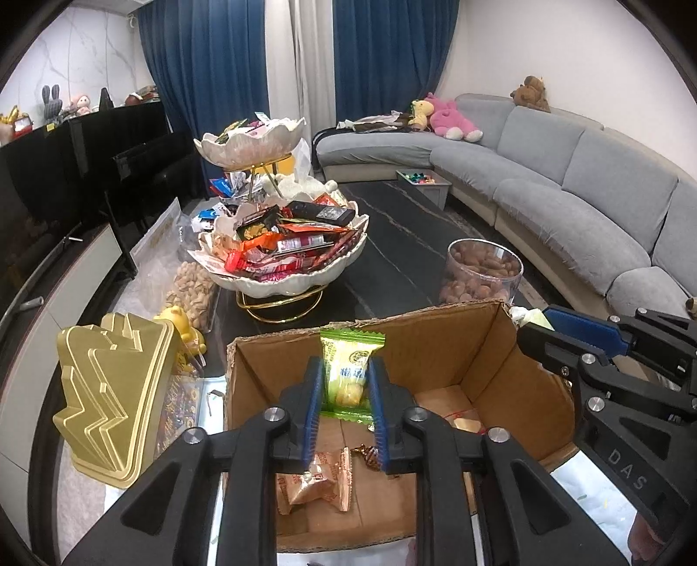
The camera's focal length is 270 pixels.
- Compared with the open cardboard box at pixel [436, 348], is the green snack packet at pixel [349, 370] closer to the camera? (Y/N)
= Y
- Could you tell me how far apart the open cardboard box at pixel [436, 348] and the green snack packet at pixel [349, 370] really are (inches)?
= 5.6
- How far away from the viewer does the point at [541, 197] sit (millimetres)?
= 798
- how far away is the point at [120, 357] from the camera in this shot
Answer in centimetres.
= 18.6
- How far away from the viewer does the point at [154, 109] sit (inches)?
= 56.4
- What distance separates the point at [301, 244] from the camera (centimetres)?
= 35.6
